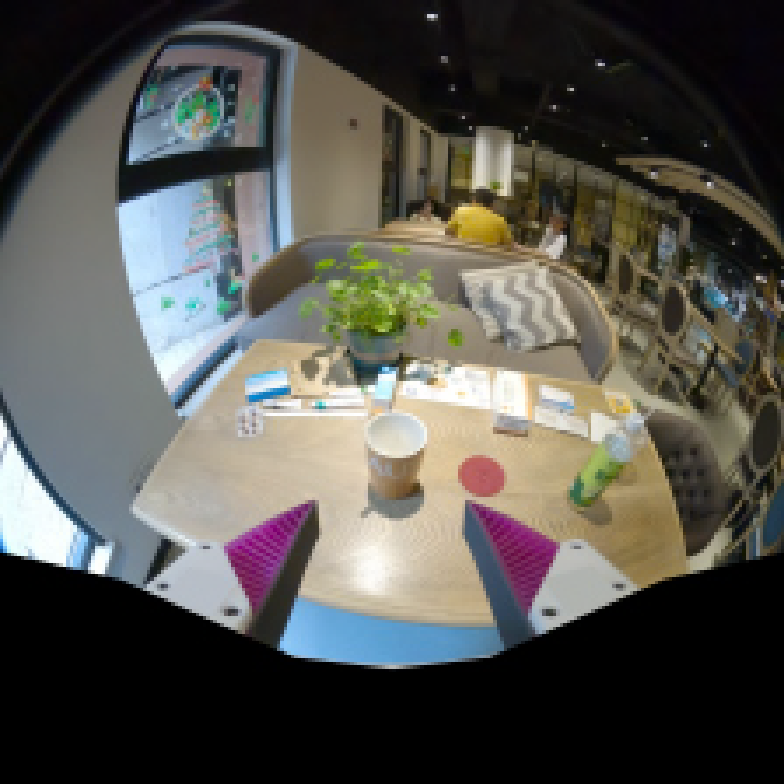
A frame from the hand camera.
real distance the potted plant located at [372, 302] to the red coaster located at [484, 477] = 0.42 m
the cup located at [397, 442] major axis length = 0.14 m
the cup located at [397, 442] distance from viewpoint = 0.49 m
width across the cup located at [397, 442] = 0.07 m
